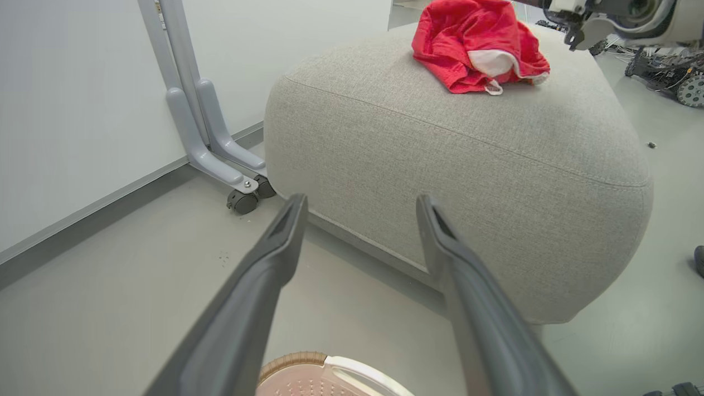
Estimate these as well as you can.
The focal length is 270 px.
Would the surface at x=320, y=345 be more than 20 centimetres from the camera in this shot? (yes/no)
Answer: Yes
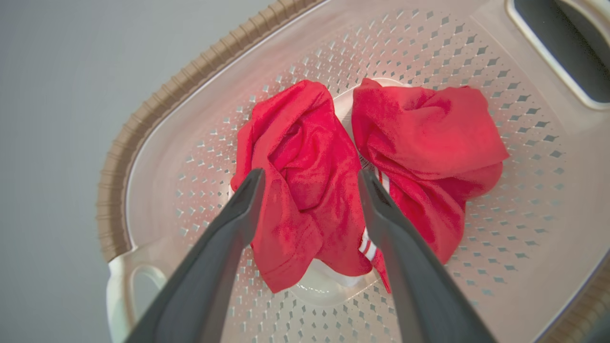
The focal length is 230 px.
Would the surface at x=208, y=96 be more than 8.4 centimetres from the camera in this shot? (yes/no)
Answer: Yes
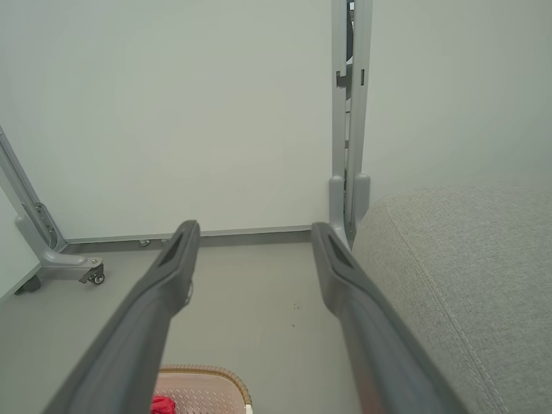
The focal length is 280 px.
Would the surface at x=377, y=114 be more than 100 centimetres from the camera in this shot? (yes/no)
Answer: No
